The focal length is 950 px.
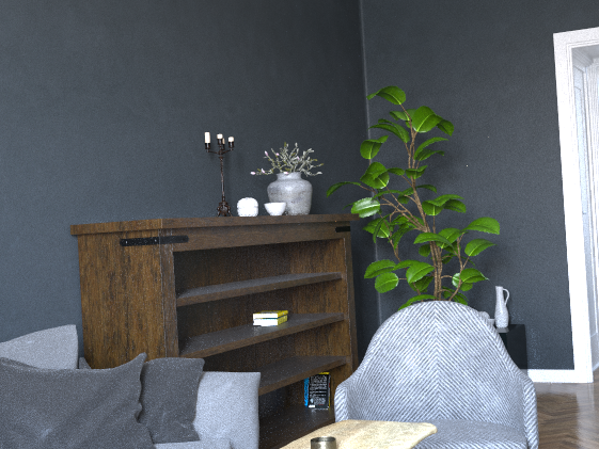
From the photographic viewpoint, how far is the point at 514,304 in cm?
632

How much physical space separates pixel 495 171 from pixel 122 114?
2988 mm

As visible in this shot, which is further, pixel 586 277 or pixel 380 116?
pixel 380 116

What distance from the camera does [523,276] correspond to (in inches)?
247

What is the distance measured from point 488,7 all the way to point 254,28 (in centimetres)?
185

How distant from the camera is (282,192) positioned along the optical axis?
196 inches

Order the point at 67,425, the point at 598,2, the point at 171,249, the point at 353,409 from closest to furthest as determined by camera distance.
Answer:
the point at 67,425
the point at 353,409
the point at 171,249
the point at 598,2

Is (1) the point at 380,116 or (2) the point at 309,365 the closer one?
(2) the point at 309,365

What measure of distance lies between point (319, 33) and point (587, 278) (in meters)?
2.54

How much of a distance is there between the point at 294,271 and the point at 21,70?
2.25m

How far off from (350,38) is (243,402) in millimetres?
3846

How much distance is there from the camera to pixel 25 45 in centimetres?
372

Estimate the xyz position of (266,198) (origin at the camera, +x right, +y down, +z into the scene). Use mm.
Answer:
(-187, -146, 5382)

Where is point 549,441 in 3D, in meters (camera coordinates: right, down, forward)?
(1.21, 1.05, 4.57)

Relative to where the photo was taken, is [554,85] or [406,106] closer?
[554,85]

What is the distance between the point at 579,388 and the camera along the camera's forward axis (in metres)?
5.88

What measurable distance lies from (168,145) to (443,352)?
1.87 m

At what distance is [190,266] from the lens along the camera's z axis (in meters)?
4.58

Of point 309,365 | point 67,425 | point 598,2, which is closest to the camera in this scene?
point 67,425

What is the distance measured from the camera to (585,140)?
6.81m

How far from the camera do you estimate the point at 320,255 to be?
5.41m

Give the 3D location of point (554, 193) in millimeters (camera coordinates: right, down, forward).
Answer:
(1676, -203, 6175)

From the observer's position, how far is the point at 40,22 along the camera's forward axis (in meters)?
3.80
